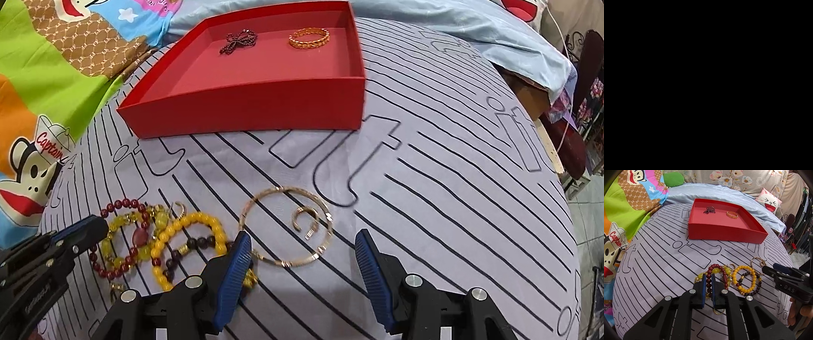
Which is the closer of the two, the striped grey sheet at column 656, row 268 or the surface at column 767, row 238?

The striped grey sheet at column 656, row 268.

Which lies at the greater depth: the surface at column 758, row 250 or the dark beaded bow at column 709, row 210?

The dark beaded bow at column 709, row 210.

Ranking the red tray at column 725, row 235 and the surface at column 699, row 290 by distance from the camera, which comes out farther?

The red tray at column 725, row 235.

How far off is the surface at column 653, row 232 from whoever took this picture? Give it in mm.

202 millimeters.

